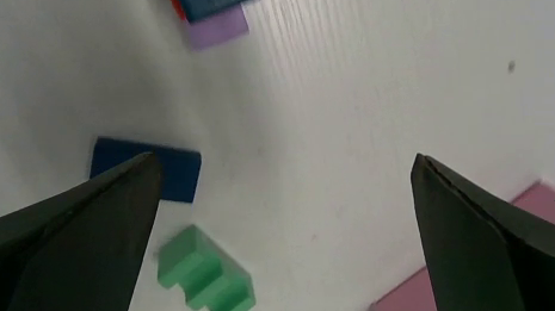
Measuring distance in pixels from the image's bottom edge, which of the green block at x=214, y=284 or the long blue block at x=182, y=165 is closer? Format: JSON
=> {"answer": "the green block"}
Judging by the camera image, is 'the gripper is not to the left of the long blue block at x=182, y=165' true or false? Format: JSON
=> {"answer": "true"}
